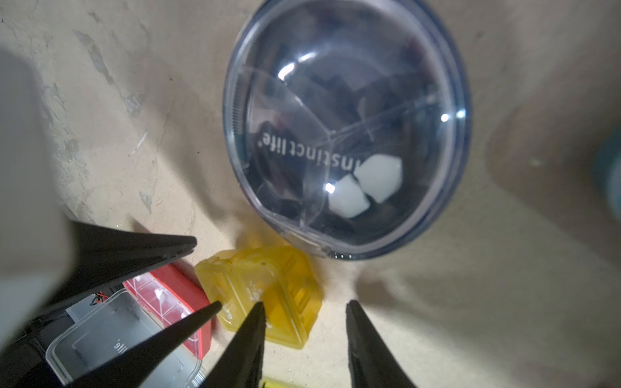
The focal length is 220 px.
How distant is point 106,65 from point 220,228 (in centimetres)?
12.1

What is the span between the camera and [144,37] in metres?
0.113

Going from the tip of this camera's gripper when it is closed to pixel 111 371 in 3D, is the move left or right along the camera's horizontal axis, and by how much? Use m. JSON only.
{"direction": "left", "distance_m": 0.063}

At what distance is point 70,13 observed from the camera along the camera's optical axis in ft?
0.456

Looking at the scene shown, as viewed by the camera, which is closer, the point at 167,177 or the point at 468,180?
the point at 468,180

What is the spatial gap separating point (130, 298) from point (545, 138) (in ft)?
1.000

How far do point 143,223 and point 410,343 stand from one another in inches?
8.35

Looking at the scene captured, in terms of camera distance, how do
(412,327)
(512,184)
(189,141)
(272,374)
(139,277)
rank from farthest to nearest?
(139,277) → (272,374) → (189,141) → (412,327) → (512,184)

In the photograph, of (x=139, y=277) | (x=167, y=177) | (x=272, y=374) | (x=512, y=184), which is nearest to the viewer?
(x=512, y=184)

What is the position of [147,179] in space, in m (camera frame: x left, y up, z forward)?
(0.118, 0.008, 0.161)

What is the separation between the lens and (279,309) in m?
0.093

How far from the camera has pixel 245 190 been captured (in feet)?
0.276

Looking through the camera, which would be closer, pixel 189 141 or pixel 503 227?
pixel 503 227

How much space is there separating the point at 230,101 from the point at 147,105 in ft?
0.295

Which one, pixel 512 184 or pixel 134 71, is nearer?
pixel 512 184

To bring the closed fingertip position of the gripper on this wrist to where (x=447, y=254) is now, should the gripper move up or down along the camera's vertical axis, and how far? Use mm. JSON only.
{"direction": "up", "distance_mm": 30}

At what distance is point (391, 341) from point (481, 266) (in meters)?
0.054

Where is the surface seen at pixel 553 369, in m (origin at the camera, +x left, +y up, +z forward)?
(-0.082, -0.055, 0.072)

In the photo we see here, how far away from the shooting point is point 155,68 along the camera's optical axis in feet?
0.384

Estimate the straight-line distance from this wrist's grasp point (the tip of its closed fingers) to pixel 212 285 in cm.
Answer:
5.2

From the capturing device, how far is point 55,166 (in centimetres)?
25.8

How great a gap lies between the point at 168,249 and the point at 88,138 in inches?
5.85

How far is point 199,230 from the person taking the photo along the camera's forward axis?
0.148 m

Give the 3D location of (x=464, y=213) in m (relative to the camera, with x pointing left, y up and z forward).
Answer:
(-0.050, -0.006, 0.070)

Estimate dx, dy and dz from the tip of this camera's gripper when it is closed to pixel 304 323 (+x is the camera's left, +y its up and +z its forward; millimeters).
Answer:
(2, -3, 1)

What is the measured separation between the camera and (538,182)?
0.059 m

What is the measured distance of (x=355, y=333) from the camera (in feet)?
0.263
